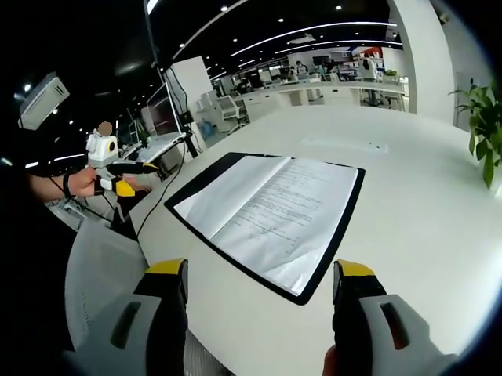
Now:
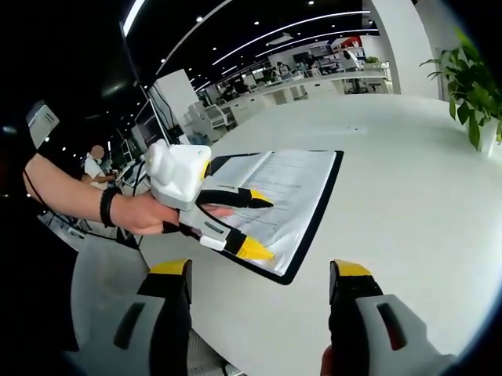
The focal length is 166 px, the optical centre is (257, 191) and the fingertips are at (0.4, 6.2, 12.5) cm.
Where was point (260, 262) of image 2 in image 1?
[275, 279]
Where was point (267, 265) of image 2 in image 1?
[283, 284]
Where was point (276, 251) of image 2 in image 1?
[293, 270]
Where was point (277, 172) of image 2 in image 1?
[297, 182]
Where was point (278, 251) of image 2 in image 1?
[295, 270]
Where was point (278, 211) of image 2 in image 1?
[297, 225]
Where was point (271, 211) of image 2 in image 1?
[289, 224]
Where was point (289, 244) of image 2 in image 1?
[308, 264]
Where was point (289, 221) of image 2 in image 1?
[309, 239]
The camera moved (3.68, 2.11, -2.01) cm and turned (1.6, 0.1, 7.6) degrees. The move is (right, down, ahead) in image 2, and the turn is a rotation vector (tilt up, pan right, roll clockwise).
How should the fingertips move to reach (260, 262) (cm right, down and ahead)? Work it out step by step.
Same point in image 1: (275, 279)
Lens distortion: too large to triangulate
Estimated depth ≈ 21.5 cm
Right of the camera ≈ 0.4 cm
Down from the camera ≈ 9.8 cm
From the fingertips = (right, down, depth) − fingertips = (0.4, 9.8, 21.5) − (0.4, 6.2, 12.5) = (0.0, 3.6, 9.0) cm
Would the fingertips close on that exact spot? no
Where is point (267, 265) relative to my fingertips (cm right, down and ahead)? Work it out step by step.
Same point in image 1: (283, 284)
Lens distortion: too large to triangulate
Estimated depth ≈ 20.7 cm
Right of the camera ≈ 1.4 cm
Down from the camera ≈ 10.1 cm
From the fingertips = (right, down, depth) − fingertips = (1.4, 10.1, 20.7) − (0.4, 6.2, 12.5) = (1.0, 3.9, 8.2) cm
Would the fingertips close on that exact spot? no
